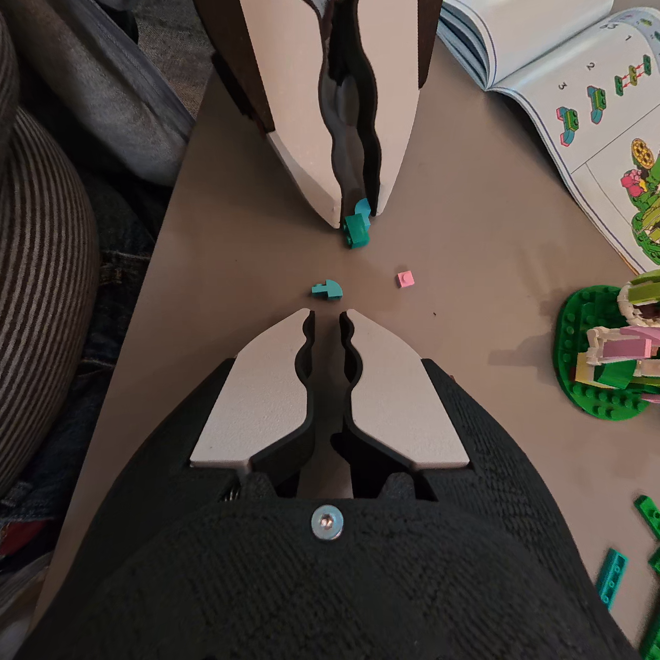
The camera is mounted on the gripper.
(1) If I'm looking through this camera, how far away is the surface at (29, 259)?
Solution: Around 14 centimeters
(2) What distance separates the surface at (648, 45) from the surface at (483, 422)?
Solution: Around 29 centimeters
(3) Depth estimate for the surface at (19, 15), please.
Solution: Around 14 centimeters
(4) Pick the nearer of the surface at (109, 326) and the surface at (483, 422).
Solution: The surface at (483, 422)
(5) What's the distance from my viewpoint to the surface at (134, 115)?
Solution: Around 21 centimeters
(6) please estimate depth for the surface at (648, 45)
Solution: Around 18 centimeters
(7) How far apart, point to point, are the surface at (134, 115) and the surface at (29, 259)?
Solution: Around 15 centimeters
